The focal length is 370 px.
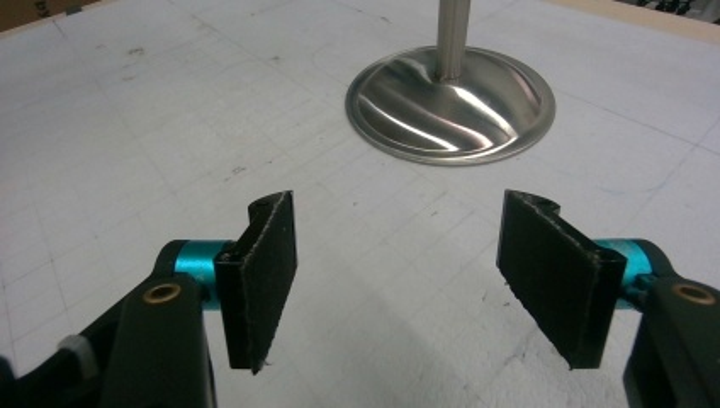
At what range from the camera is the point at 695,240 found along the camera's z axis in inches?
6.81

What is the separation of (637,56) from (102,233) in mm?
392

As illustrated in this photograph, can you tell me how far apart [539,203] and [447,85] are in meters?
0.191

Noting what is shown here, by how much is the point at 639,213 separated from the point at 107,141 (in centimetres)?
34.6

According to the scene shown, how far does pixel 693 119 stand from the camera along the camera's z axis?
228mm

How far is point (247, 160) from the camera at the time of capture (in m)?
0.245

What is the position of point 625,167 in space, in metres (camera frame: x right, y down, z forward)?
(0.152, -0.021, 0.208)

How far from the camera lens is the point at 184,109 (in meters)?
0.293

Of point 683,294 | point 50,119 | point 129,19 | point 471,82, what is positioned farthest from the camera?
point 129,19

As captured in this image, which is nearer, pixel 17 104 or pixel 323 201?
pixel 323 201

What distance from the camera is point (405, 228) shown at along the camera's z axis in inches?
7.68

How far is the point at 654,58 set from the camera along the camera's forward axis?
276 mm

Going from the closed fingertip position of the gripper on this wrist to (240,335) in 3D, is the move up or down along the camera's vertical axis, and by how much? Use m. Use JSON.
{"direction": "down", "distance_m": 0.017}

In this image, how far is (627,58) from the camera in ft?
0.916

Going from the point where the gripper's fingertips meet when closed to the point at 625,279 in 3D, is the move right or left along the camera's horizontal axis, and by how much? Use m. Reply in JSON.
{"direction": "right", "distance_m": 0.042}

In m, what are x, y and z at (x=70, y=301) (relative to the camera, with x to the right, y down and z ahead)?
(-0.146, 0.049, 0.186)

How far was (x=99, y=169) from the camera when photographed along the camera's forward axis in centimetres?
25.4

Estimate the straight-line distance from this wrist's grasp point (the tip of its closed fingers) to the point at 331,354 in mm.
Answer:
73

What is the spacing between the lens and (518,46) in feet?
1.003

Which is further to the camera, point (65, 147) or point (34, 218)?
point (65, 147)

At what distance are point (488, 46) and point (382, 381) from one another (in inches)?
11.04

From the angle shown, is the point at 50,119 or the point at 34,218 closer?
the point at 34,218

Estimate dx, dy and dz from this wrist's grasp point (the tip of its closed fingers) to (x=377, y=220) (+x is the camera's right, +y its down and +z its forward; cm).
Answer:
(0.1, 0.0, 8.9)

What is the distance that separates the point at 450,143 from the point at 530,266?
0.496 ft

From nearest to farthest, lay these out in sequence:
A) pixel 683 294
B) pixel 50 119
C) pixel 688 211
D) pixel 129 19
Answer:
pixel 683 294 → pixel 688 211 → pixel 50 119 → pixel 129 19

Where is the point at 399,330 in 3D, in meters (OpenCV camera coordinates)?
(0.018, 0.054, 0.159)

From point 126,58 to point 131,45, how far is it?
0.104 ft
